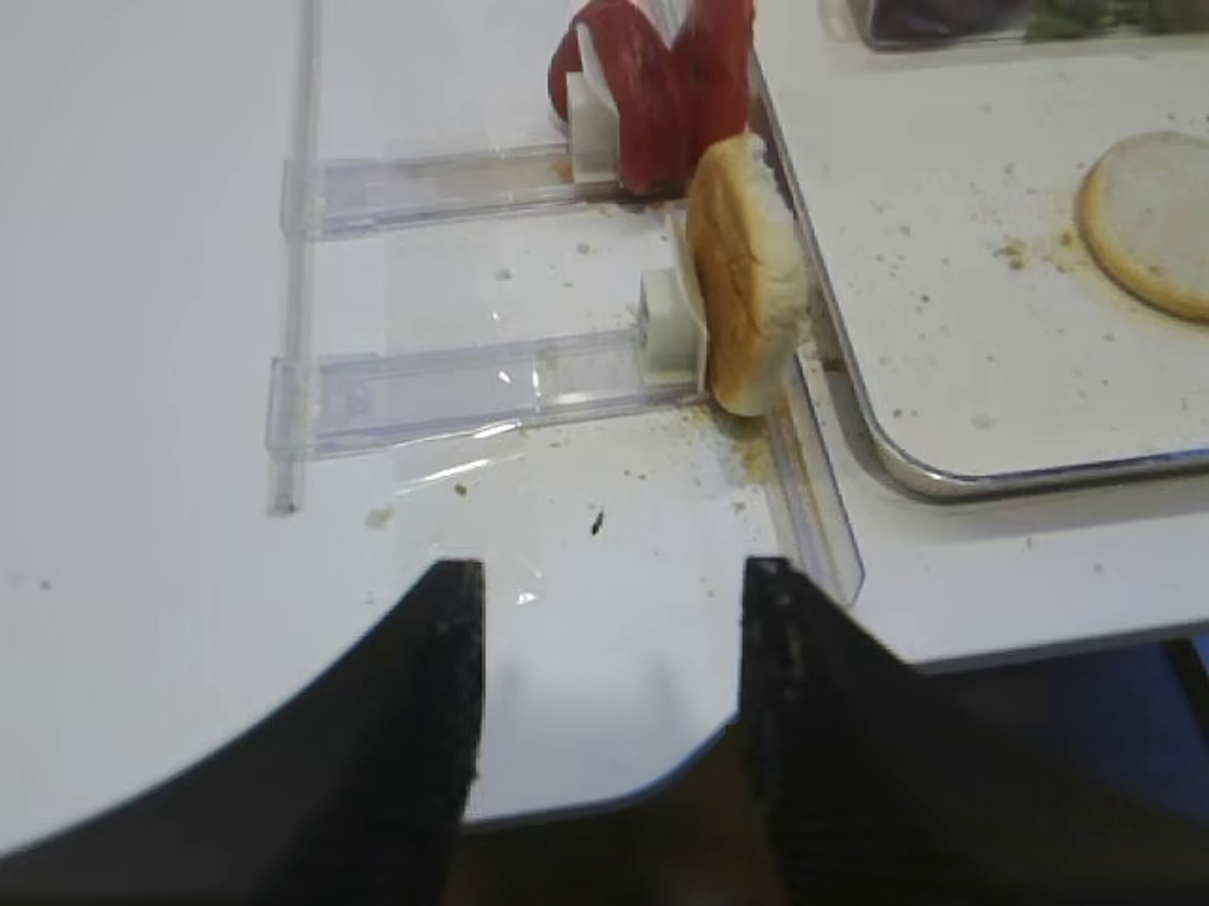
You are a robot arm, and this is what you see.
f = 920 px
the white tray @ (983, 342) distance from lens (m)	0.338
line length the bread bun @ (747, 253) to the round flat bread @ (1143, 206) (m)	0.207
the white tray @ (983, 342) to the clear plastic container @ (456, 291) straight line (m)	0.197
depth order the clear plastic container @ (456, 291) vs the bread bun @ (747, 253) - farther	clear plastic container
